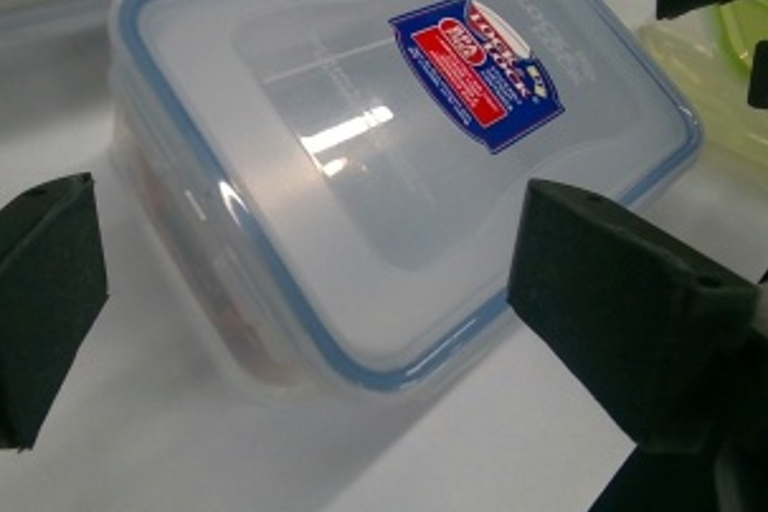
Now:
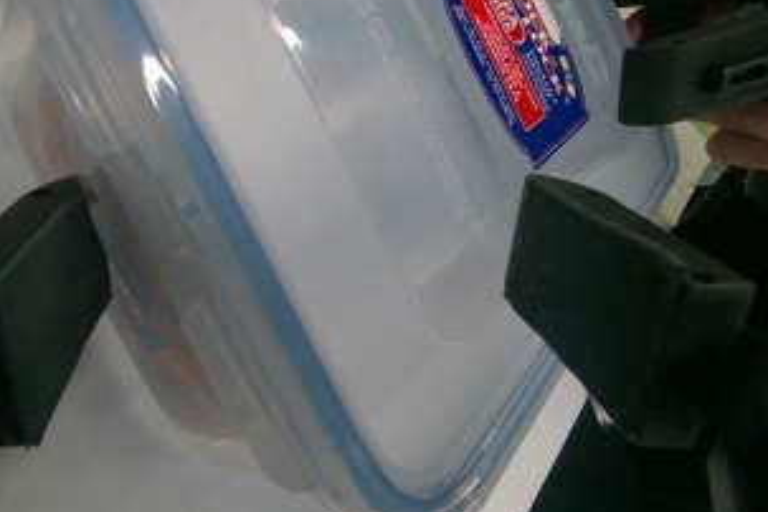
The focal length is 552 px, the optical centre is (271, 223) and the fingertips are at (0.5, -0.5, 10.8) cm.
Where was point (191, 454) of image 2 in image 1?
[267, 401]
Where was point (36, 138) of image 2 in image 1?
[141, 183]
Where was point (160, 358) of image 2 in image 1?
[226, 318]
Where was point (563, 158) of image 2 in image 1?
[529, 144]
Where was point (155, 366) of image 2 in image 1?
[226, 325]
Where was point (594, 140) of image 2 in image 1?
[572, 128]
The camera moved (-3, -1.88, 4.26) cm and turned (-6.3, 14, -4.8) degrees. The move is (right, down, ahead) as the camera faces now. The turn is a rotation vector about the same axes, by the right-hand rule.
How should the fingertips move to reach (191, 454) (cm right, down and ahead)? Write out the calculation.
Match in image 1: (267, 401)
Lens distortion: small
Corrected for the turn = (267, 401) rotated by (6.3, -14, 4.8) degrees = (119, 334)
Shift in y = 334 - 454 = -120 px
Pixels from centre = 334 - 223 = 111 px
Depth = (focal length * move down - pixels from centre * move ahead) / shift = (552 * (-1.88) - 111 * 4.26) / (-120) = (-1037.76 - 472.86) / (-120) = -1510.62 / (-120) = 12.6 cm
Right of the camera = (x - centre x) * depth / focal length = (191 - 271) * 12.6 / 552 = -1.8 cm
Down from the camera = (y - centre y) * depth / focal length = (454 - 223) * 12.6 / 552 = 5.3 cm
Offset = (right, down, depth) - fingertips = (-1.8, 5.3, 12.6) - (0.5, -0.5, 10.8) = (-2.3, 5.8, 1.8) cm
Between the fingers? no
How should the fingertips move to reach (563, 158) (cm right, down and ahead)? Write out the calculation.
Match in image 1: (529, 144)
Lens distortion: small
Corrected for the turn = (529, 144) rotated by (6.3, -14, 4.8) degrees = (390, 105)
Shift in x = 390 - 563 = -173 px
Pixels from centre = 390 - 271 = 119 px
Depth = (focal length * move right - pixels from centre * move ahead) / shift = (552 * (-3) - 119 * 4.26) / (-173) = (-1656 - 506.94) / (-173) = -2162.94 / (-173) = 12.5 cm
Right of the camera = (x - centre x) * depth / focal length = (563 - 271) * 12.5 / 552 = 6.6 cm
Down from the camera = (y - centre y) * depth / focal length = (158 - 223) * 12.5 / 552 = -1.5 cm
Offset = (right, down, depth) - fingertips = (6.6, -1.5, 12.5) - (0.5, -0.5, 10.8) = (6.1, -1.0, 1.7) cm
Between the fingers? no
